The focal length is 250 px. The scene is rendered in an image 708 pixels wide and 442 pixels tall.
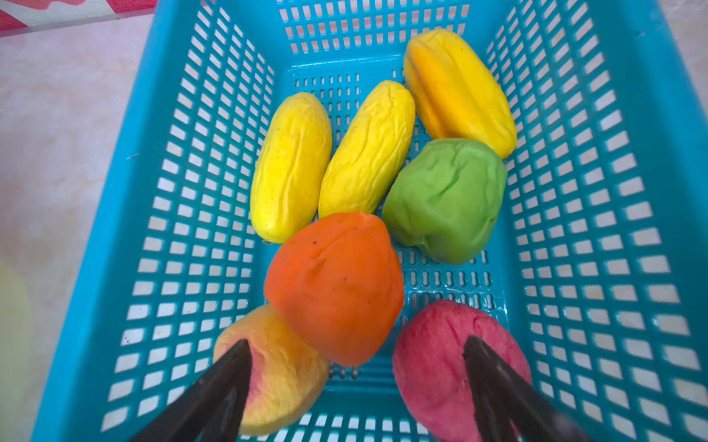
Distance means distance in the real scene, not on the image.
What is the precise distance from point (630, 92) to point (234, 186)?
232 millimetres

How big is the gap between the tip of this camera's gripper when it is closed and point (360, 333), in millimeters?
13

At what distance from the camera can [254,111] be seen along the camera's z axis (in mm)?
216

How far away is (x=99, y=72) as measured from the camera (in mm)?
308

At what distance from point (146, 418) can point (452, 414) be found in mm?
151

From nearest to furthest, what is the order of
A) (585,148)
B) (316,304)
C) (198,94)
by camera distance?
(316,304), (585,148), (198,94)

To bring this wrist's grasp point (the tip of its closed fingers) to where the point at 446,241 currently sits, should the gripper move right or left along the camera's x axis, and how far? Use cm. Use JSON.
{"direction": "right", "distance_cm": 4.9}

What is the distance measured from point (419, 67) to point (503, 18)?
0.282ft

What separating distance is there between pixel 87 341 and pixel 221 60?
0.18 meters

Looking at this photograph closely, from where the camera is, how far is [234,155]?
0.629ft

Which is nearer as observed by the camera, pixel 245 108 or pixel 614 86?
pixel 614 86

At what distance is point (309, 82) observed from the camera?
0.829ft

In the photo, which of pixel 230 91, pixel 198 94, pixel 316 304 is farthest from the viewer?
pixel 230 91

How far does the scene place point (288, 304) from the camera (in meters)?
0.11

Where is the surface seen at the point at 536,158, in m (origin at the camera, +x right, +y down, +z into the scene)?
(0.120, -0.034, 0.164)

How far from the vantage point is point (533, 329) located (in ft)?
0.54

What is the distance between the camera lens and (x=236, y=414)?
89mm

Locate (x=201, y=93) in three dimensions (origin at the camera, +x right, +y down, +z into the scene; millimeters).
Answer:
(-104, -76, 168)

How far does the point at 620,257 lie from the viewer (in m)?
0.12

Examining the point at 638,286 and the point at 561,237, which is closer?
the point at 638,286

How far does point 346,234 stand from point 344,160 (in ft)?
0.23

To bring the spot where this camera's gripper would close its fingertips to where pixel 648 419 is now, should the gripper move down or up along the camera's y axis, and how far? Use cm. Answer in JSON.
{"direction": "down", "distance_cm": 3.2}

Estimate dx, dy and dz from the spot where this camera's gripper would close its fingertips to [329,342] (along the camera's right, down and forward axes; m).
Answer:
(-0.011, 0.001, 0.011)

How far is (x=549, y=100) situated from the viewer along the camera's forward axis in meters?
0.15

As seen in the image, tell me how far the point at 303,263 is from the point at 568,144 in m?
0.16

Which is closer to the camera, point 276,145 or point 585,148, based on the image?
point 585,148

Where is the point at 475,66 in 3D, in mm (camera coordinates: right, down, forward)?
(86, -98, 177)
